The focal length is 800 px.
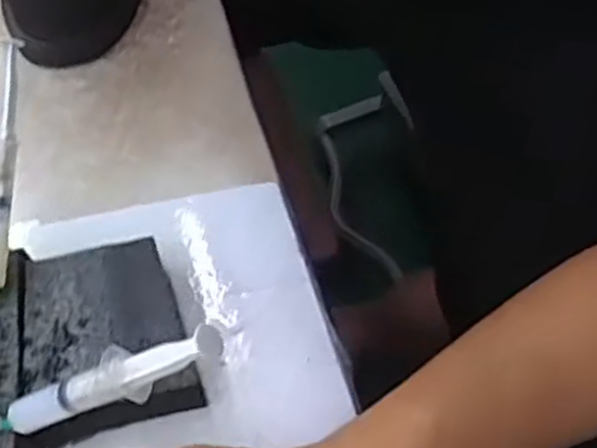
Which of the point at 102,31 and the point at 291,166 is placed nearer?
the point at 102,31

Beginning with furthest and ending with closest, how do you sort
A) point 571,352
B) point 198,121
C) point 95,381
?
point 198,121, point 571,352, point 95,381

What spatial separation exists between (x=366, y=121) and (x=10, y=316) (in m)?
0.993

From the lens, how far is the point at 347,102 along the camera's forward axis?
135.2cm

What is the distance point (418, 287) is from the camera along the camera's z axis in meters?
0.964

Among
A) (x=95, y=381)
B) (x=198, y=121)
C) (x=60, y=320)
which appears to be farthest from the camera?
(x=198, y=121)

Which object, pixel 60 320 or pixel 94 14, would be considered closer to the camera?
pixel 60 320

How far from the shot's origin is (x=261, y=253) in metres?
0.492

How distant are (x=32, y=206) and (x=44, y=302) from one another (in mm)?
88

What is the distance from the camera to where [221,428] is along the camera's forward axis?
438 millimetres

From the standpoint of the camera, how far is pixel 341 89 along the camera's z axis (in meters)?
1.344

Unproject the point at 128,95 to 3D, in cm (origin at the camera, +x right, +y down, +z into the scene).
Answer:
(-12.0, -9.1, 56.9)

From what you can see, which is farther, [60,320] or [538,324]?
[60,320]

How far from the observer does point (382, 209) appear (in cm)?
139.8

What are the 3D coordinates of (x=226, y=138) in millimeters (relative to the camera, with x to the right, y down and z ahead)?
(-49, -58, 546)

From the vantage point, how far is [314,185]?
1379 mm

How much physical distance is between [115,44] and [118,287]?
0.226m

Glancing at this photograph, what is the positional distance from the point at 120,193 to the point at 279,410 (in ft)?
0.587

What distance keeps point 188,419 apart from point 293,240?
126 mm

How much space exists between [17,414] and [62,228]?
0.148m

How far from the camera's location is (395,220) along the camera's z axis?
1.403 m

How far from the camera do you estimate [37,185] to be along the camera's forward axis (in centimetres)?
51.6

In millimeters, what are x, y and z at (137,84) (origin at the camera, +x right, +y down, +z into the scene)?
(-115, -100, 575)
